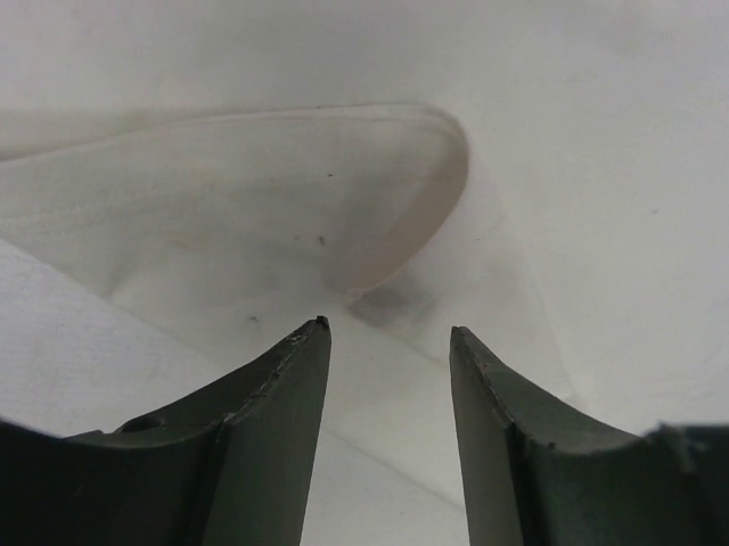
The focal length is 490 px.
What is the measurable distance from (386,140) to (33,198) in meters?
0.10

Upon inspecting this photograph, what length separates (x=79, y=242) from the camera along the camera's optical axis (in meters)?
0.15

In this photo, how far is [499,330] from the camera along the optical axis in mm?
197

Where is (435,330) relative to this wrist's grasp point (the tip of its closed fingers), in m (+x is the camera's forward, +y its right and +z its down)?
(0.041, 0.021, 0.004)

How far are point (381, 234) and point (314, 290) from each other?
3.0 cm

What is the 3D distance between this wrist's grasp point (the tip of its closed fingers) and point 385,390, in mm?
58

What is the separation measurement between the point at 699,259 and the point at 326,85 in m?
0.18

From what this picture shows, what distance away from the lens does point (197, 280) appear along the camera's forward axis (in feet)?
0.53

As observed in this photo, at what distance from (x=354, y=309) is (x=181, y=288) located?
0.189ft

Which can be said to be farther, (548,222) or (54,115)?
(548,222)

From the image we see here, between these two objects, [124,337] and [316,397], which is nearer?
[316,397]

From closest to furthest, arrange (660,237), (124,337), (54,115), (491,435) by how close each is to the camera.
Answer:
(491,435)
(54,115)
(124,337)
(660,237)

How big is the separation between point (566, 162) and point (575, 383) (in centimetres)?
10.9

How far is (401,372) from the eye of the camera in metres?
0.20

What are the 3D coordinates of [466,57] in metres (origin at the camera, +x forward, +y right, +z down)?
(0.146, 0.031, -0.065)

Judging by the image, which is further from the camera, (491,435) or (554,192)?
(554,192)

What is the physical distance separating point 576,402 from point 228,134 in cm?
19.3

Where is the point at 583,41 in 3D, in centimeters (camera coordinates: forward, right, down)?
(15.1, 7.0, -7.4)

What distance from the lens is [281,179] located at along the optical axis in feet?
0.50

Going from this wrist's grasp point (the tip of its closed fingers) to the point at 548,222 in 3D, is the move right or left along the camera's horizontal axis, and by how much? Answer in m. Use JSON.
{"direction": "right", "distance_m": 0.061}

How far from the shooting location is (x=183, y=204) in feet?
0.49

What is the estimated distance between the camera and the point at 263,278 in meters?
0.17

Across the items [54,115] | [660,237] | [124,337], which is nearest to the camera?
[54,115]

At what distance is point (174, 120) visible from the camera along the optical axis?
138 mm

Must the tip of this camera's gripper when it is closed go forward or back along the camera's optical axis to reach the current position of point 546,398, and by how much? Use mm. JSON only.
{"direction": "back", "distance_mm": 62}

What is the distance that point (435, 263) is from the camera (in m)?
0.18

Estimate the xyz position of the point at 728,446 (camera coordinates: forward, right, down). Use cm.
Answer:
(3.0, 2.4, 1.2)
